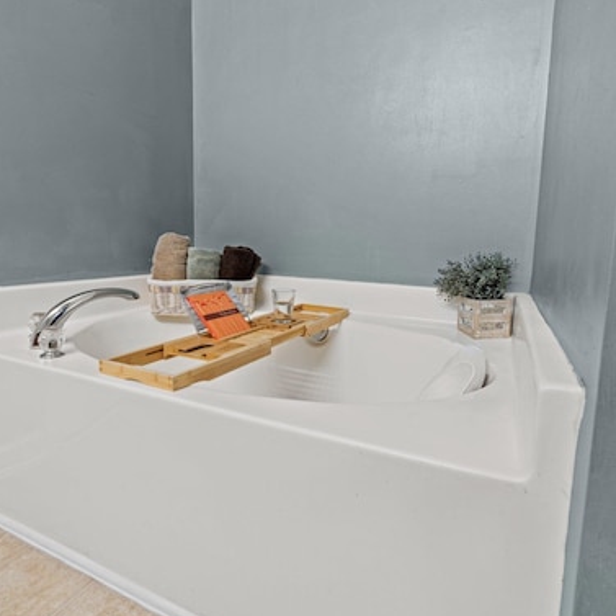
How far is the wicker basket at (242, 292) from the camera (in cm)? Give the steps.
Edges: (147, 298), (256, 299)
True size ~ 31.5 cm
Size in the image = sqrt((256 - 147)**2 + (299 - 298)**2) = 109 px
Focal length ~ 420 px
Depth = focal length * true size / size in the image = 420 * 31.5 / 109 = 121.4 cm
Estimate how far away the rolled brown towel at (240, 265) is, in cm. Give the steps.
Edges: (219, 263), (261, 263)
True size ~ 12.8 cm
Size in the image = 261 - 219 = 42 px
Depth = focal length * true size / size in the image = 420 * 12.8 / 42 = 128.0 cm
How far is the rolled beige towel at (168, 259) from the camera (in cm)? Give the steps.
Edges: (170, 232), (170, 280)
True size ~ 14.6 cm
Size in the image = 280 - 232 = 48 px
Depth = focal length * true size / size in the image = 420 * 14.6 / 48 = 127.8 cm
